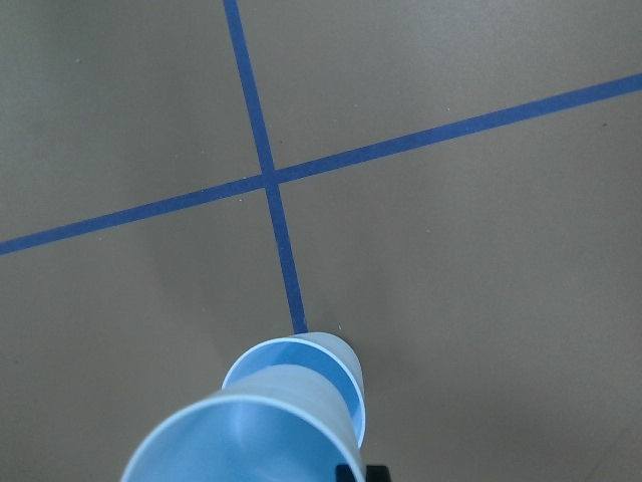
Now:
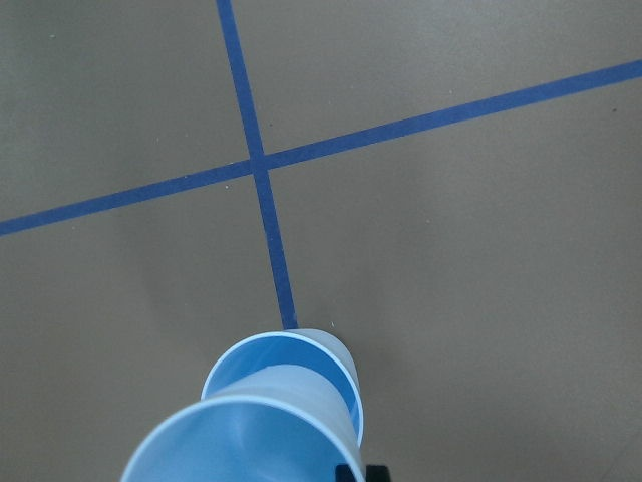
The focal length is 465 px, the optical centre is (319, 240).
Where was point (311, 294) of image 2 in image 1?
[320, 300]
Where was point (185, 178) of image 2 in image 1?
[201, 192]
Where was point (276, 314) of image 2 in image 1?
[287, 319]
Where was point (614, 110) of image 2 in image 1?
[604, 125]
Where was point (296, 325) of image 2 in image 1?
[306, 329]
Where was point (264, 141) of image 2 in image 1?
[274, 157]
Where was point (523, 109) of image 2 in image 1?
[517, 125]
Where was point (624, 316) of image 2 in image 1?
[613, 319]
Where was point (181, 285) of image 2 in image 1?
[199, 292]
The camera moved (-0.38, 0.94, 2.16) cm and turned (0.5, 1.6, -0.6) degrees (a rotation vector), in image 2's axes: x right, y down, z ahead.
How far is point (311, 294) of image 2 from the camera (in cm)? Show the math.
Match in image 1: (320, 300)
Lens distortion: small
Corrected for the turn = (320, 300) rotated by (-0.5, -1.6, 0.6) degrees = (306, 304)
Shift in y = 304 - 294 = 10 px
Pixels from centre = 304 - 240 = 64 px
Depth = (focal length × move down - pixels from centre × move ahead) / shift = (465 × 0.94 - 64 × 2.16) / 10 = (437.1 - 138.24) / 10 = 298.86 / 10 = 29.9 cm
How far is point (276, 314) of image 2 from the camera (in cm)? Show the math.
Match in image 1: (287, 319)
Lens distortion: small
Corrected for the turn = (287, 319) rotated by (-0.5, -1.6, 0.6) degrees = (273, 323)
Shift in y = 323 - 314 = 9 px, too small to triangulate
Depth ≈ 30.1 cm
